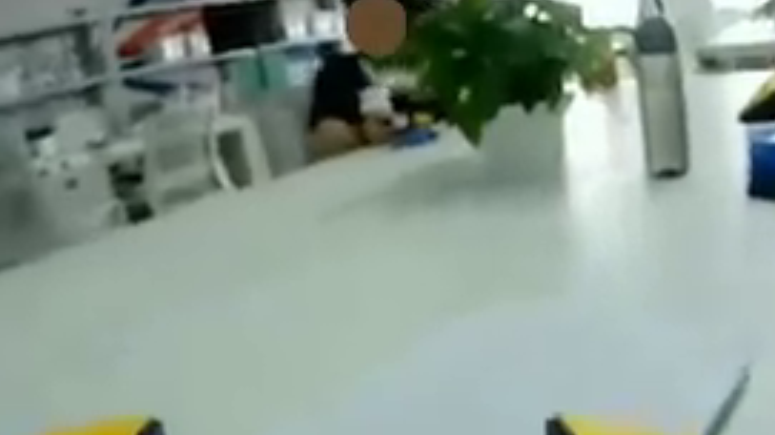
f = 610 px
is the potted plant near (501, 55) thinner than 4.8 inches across No
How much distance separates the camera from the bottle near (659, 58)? Somewhere near 31.0 inches.
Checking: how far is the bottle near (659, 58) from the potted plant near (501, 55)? It's about 9.4 inches.
